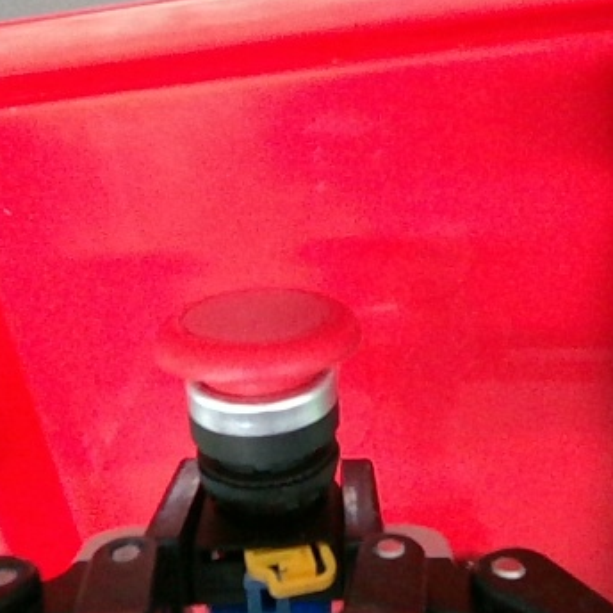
Should the operator aim the camera further right or left to push the shallow red plastic tray @ (519, 152) out of the frame sooner? -> Left
Which side of the shallow red plastic tray @ (519, 152) would you tap to send it away from the middle of the picture, right or left? -> Left
